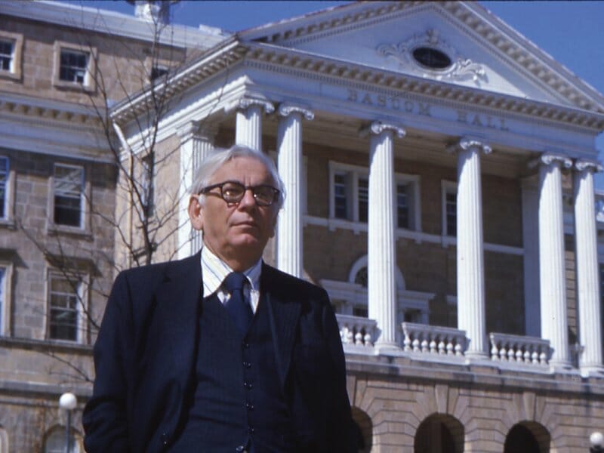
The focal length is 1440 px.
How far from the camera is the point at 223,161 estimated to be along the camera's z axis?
6479 millimetres

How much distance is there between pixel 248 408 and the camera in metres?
6.05

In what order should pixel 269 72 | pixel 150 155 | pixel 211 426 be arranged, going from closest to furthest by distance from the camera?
pixel 211 426
pixel 150 155
pixel 269 72

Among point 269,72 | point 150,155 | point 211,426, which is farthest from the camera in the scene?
point 269,72

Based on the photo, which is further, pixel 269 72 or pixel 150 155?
pixel 269 72

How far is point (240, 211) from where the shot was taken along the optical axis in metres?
6.36

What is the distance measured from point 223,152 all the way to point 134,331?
922mm

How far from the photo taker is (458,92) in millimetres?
40727

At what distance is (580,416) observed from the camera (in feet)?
136

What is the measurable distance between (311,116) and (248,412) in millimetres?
32796

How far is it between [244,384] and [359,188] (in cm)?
3725

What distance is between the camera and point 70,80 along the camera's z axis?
43537 mm

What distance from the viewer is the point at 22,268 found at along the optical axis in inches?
1631

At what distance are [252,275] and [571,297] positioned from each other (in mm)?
39296

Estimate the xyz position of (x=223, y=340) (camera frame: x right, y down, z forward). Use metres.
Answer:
(-0.34, 0.49, 6.20)

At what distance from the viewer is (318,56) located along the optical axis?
38311mm

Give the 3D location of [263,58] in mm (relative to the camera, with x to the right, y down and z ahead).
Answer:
(-1019, -4404, 37756)

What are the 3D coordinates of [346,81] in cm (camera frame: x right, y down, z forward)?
(121, -398, 3943)

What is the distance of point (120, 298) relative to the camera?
6.31 metres

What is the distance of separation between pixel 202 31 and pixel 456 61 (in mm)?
8801

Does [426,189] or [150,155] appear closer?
[150,155]

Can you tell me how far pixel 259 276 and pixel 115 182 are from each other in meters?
37.3

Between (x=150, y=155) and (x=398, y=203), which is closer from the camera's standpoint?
(x=150, y=155)
